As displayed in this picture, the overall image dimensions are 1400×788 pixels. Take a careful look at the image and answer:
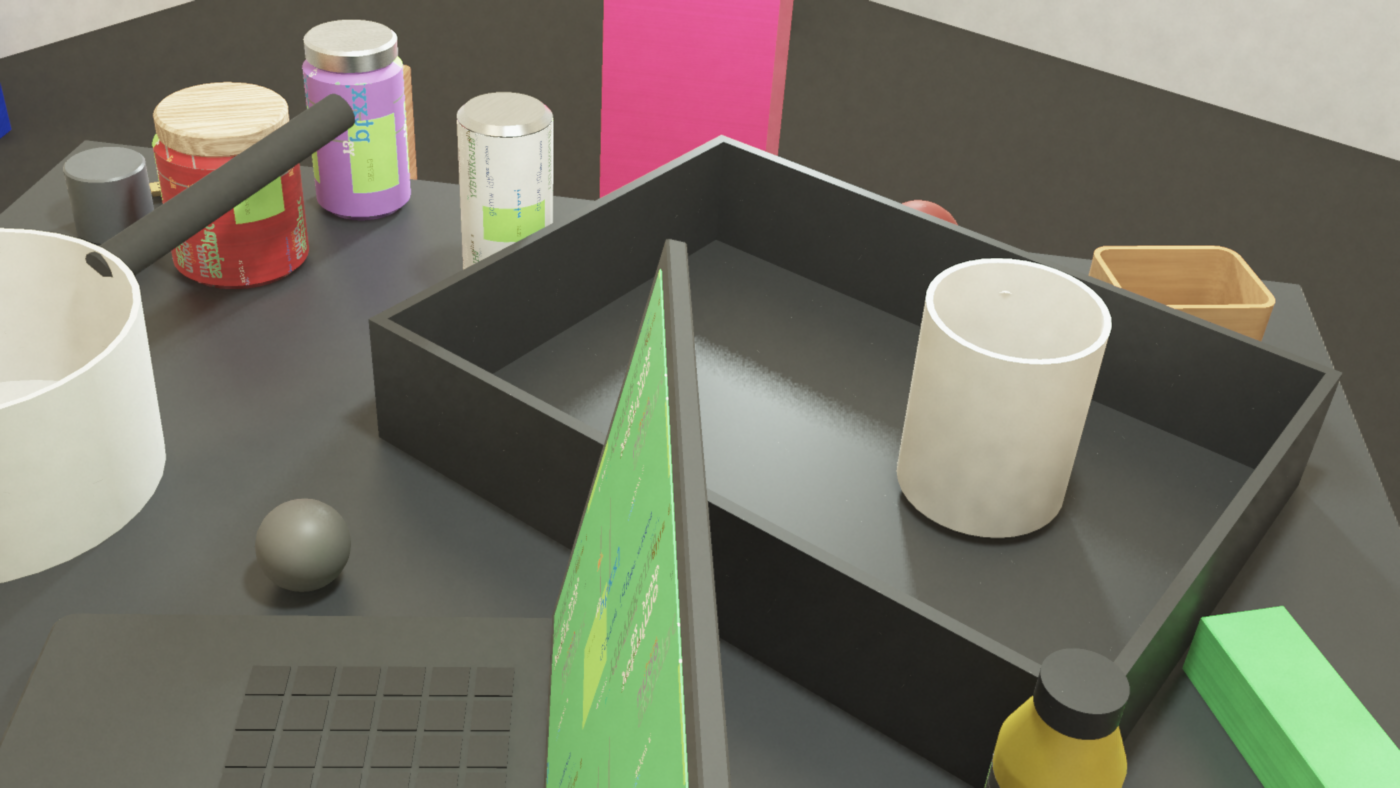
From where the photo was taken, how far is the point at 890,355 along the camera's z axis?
0.851 metres

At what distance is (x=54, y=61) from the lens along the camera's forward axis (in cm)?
324.2

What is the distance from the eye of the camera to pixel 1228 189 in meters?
3.073

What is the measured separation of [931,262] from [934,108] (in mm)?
2577

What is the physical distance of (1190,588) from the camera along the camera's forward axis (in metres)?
0.596

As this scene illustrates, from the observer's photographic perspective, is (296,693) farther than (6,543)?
No

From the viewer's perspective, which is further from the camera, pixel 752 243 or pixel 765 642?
pixel 752 243

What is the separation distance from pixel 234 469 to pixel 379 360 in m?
0.094

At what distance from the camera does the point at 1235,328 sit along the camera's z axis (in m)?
0.834

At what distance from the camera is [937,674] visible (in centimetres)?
57.7

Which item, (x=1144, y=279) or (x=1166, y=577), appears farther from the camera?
(x=1144, y=279)

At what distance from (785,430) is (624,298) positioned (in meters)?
0.160

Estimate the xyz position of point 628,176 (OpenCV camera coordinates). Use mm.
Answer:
(-103, -314, 2054)

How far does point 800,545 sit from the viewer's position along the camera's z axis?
59.7 cm

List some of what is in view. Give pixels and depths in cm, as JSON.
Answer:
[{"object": "can", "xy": [503, 171], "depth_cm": 78.5}]

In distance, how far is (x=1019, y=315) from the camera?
28.61 inches

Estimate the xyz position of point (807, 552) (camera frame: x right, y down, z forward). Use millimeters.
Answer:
(45, 66, 594)

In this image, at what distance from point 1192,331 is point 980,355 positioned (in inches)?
7.17
